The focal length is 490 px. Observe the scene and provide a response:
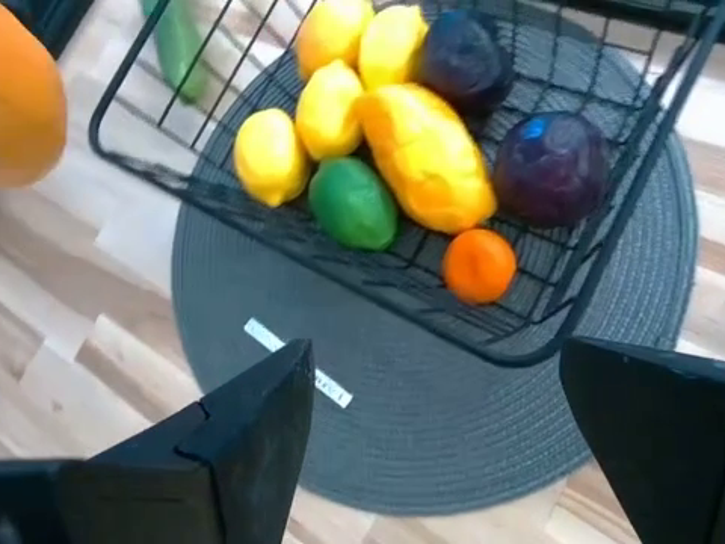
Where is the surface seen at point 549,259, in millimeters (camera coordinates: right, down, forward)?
(119, -8, 305)

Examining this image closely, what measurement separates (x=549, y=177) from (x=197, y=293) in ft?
0.902

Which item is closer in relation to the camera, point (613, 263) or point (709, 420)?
point (709, 420)

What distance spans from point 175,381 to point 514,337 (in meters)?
0.252

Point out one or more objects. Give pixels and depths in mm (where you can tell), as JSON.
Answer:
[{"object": "green fruit", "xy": [352, 203], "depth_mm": 307}, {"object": "black wire basket", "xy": [618, 177]}, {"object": "cucumber", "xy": [174, 37], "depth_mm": 430}, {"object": "yellow mango", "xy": [422, 151], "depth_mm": 290}]

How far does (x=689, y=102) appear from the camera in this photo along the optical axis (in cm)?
29.9

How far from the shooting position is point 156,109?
0.464 metres

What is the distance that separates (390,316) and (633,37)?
251 mm

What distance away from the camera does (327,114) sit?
33.3 centimetres

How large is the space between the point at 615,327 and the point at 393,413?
14.7cm

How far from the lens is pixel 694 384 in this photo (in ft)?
0.216

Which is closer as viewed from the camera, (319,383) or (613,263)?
(613,263)

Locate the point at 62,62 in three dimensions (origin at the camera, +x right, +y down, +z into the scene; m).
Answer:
(-0.306, -0.214, 0.522)

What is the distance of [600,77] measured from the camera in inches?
12.58

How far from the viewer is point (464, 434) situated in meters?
0.298

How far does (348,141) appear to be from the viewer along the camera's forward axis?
33.6 cm

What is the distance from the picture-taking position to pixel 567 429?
0.914 ft

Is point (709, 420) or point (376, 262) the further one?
point (376, 262)
